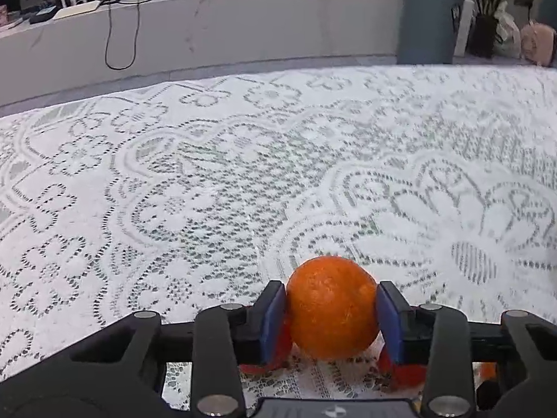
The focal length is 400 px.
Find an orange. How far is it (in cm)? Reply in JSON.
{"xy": [331, 293], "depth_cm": 14.3}
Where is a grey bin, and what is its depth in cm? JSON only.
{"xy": [434, 4], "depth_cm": 142.5}
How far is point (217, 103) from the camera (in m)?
0.387
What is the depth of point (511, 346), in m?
0.085
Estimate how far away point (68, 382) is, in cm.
5.7
